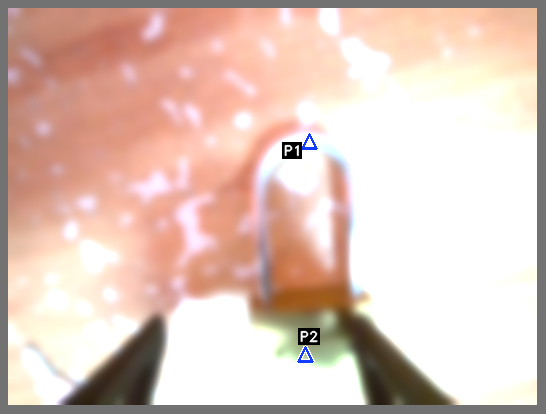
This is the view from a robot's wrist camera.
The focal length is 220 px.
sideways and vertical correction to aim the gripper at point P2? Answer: Right: 1 in and down: 1 in
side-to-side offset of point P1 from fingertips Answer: Right: 1 in
